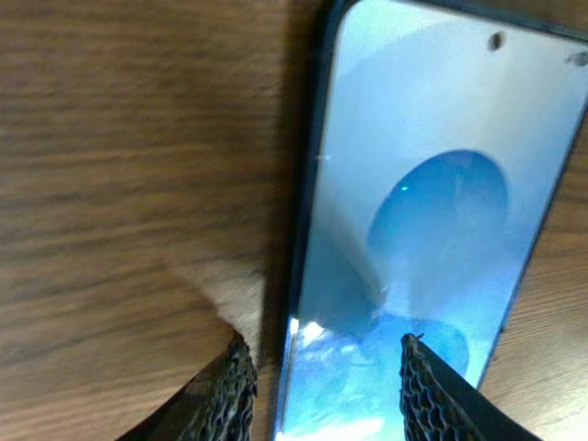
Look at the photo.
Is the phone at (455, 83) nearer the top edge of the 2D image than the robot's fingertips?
yes
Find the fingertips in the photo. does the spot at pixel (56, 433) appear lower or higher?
lower
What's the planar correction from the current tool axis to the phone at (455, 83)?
right by 2.6 centimeters and up by 6.2 centimeters
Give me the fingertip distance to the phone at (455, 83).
6.9 centimeters
